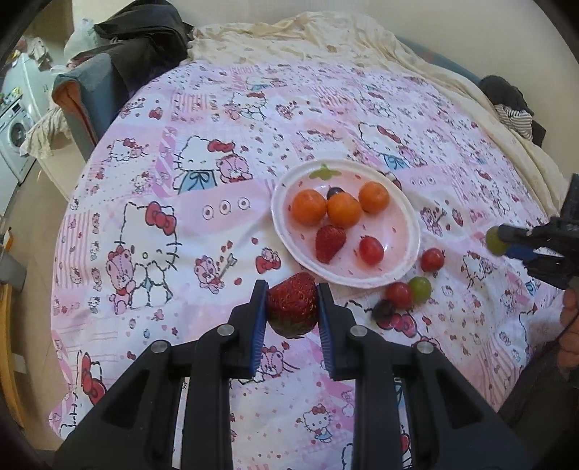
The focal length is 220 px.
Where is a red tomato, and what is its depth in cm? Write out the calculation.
Pixel: (371, 250)
Endpoints: (360, 240), (381, 261)
Apparent size = √((381 - 360)² + (261 - 240)²) = 30 px
Physical size ≈ 3.5 cm
Distance = focal length × physical size / apparent size = 220 × 3.5 / 30 = 25.7 cm
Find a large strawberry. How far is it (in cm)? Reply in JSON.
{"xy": [293, 307], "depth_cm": 10.5}
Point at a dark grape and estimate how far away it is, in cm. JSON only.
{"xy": [384, 309], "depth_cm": 21.1}
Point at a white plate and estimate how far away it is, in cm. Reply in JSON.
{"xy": [405, 260], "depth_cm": 24.1}
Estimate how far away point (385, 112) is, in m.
0.45
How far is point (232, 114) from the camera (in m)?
0.37
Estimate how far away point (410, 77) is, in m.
0.71
